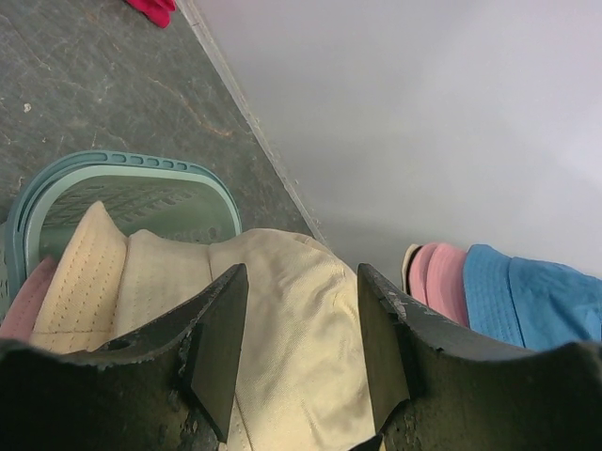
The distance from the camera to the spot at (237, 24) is 0.60 meters.
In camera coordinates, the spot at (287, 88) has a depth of 0.65 meters.
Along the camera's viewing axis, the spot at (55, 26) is 0.41 meters out.
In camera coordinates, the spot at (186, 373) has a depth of 0.07 meters.
